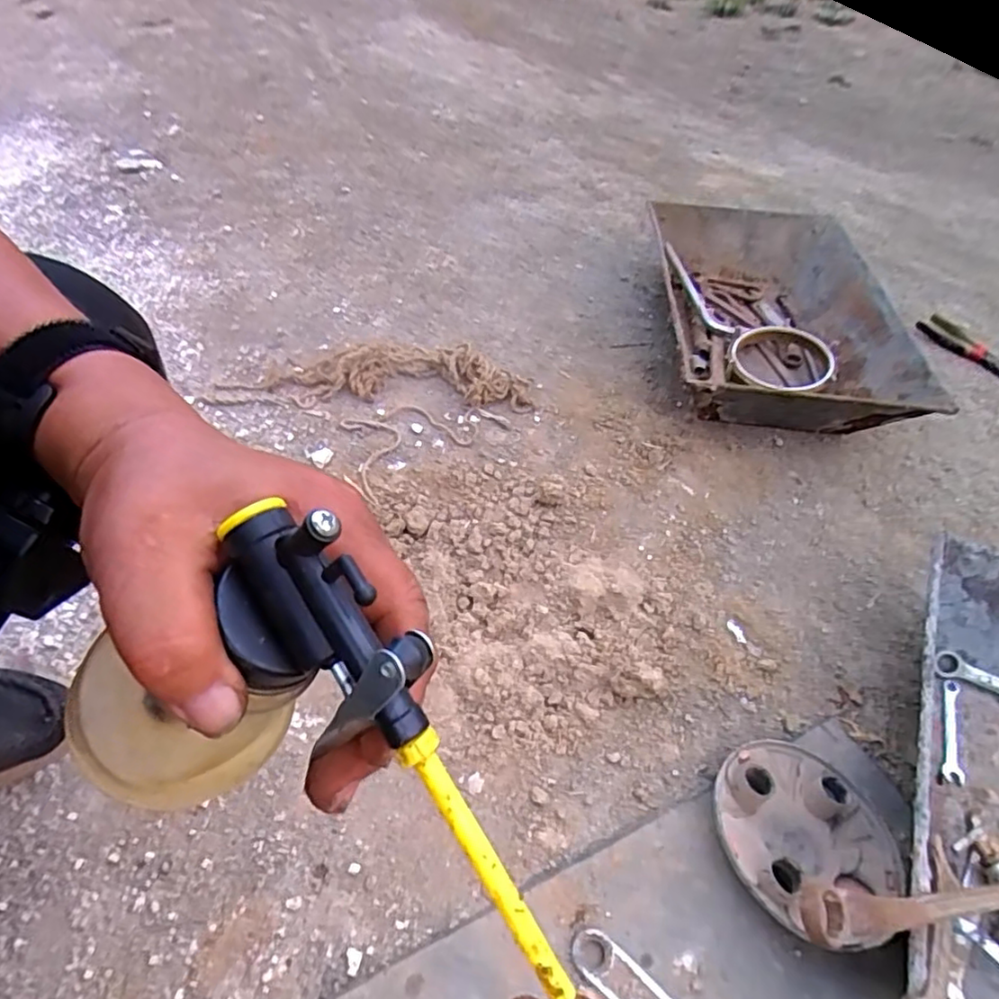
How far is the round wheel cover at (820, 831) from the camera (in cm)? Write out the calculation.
Opposite edges: (763, 739), (886, 895)
Real size: about 16.3 cm
Apparent size = sqrt((886 - 763)^2 + (895 - 739)^2) = 199 px
Focal length: about 630 px
Depth = focal length * real size / apparent size = 630 * 16.3 / 199 = 51.6 cm
